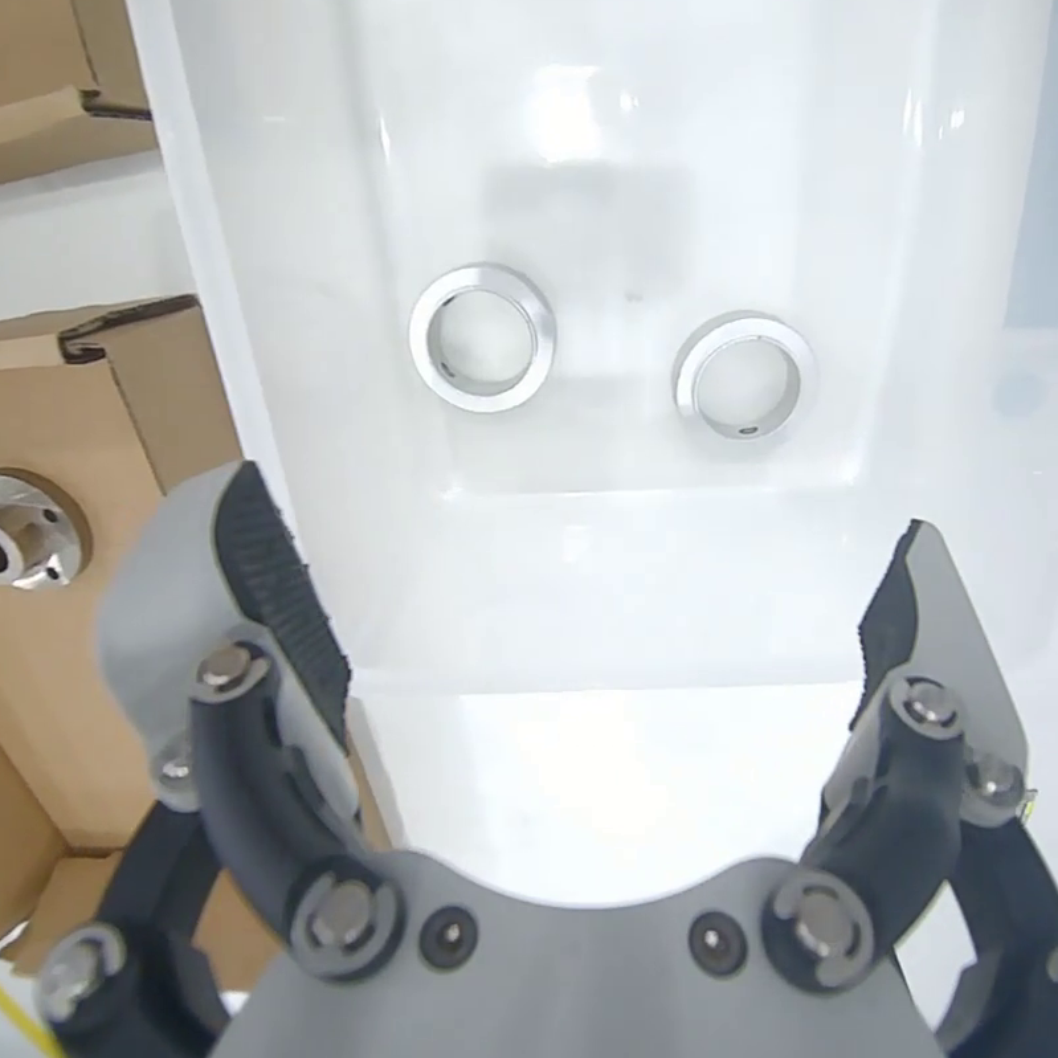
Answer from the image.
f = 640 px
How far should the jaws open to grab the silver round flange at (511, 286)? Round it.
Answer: 5 centimetres.
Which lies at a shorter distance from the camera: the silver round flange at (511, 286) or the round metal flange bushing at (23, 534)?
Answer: The silver round flange.
